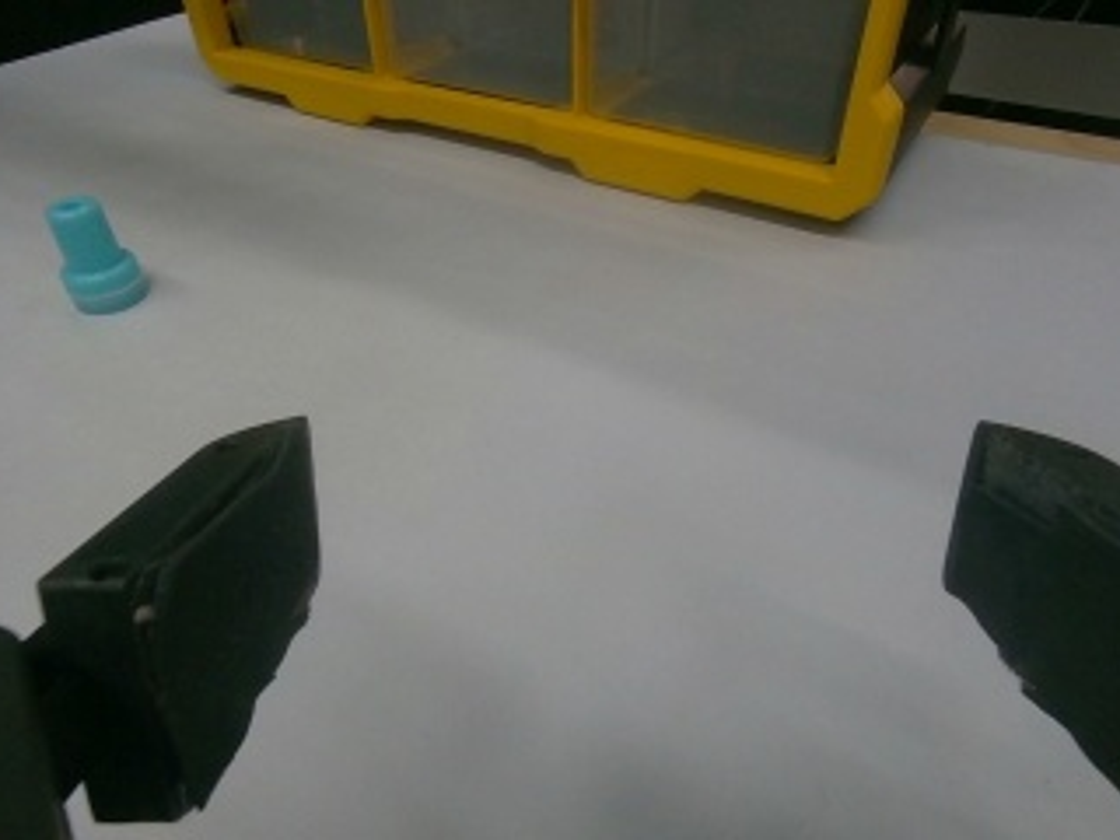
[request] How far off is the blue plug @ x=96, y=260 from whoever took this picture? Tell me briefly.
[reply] 268 mm or so.
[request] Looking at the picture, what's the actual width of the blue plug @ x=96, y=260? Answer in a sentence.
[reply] That'd be about 25 mm.
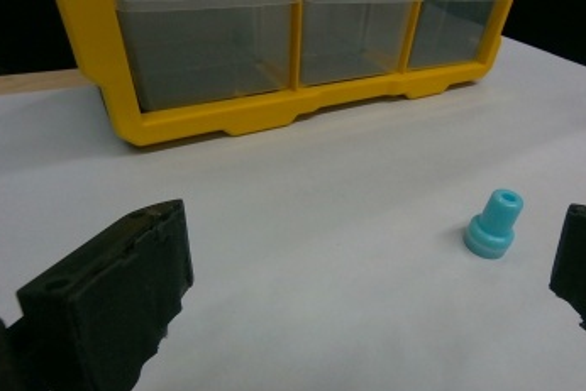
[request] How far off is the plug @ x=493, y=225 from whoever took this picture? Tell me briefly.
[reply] 207 mm or so.
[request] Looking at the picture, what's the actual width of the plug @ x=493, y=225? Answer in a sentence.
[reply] That'd be about 21 mm.
